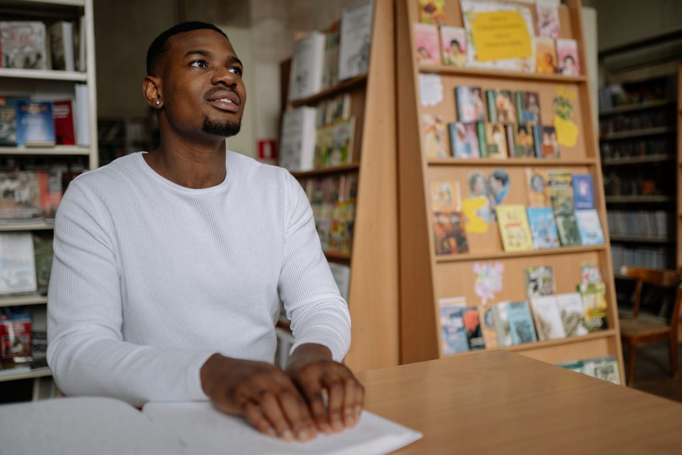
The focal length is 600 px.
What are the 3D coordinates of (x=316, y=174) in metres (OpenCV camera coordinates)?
(-0.15, -0.31, 3.58)

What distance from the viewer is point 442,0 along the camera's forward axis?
2.88 m

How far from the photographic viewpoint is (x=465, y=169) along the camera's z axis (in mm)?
2914

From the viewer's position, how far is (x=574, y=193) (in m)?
3.12

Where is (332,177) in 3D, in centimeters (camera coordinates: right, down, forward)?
(-5, -28, 339)

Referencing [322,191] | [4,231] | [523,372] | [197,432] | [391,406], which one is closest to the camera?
[197,432]

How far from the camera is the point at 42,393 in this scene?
111 inches

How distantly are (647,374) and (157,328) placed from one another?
152 inches

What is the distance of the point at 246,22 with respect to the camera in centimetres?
521

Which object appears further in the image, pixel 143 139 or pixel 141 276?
pixel 143 139

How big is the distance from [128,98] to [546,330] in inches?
260

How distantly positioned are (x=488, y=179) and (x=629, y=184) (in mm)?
3665

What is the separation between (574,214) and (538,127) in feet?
1.61

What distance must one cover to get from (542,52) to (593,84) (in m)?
2.55

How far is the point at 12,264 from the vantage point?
9.06ft

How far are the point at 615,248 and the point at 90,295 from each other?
6.00 meters

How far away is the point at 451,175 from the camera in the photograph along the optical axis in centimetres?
289

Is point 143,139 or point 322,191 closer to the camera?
point 322,191

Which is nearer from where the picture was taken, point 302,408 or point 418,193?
point 302,408

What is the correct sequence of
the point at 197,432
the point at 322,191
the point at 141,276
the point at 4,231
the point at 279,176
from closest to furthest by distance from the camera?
the point at 197,432
the point at 141,276
the point at 279,176
the point at 4,231
the point at 322,191

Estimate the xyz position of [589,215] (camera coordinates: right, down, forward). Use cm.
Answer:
(130, -6, 312)

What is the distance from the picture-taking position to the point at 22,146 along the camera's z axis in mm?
2748

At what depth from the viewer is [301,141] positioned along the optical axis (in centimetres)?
350
